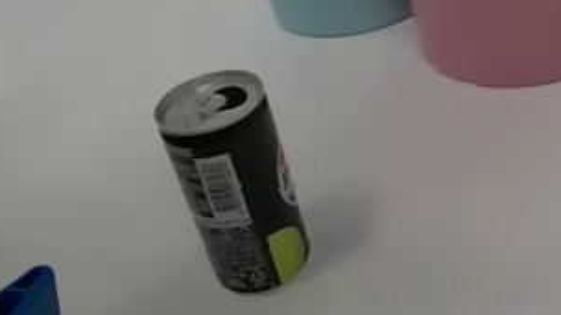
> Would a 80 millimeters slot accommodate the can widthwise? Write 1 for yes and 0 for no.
1
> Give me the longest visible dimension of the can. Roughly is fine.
113 millimeters
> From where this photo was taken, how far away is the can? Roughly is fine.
324 millimeters
